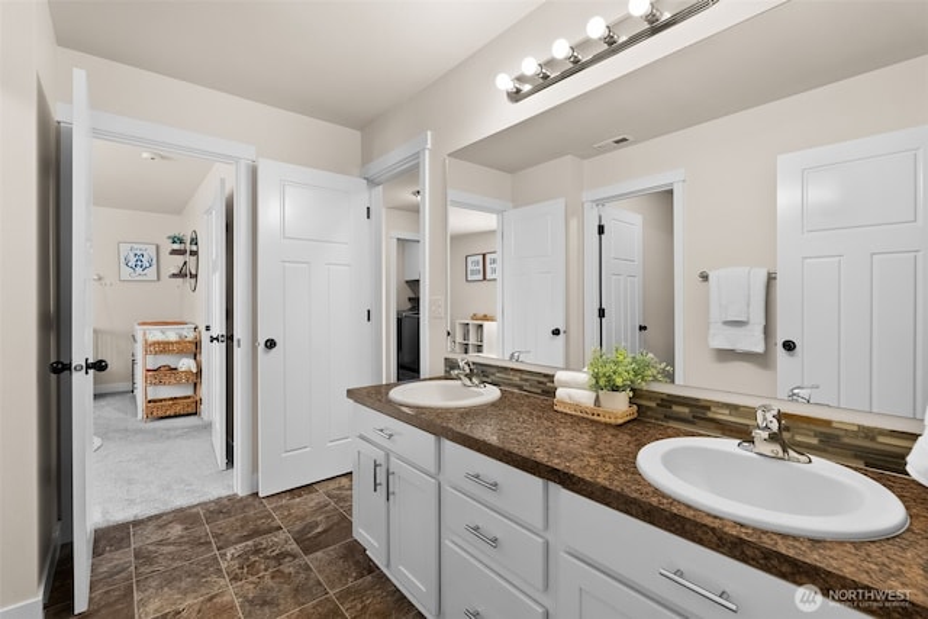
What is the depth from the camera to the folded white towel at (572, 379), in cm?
163.4
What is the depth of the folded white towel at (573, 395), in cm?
155.4
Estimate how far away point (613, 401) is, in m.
1.452
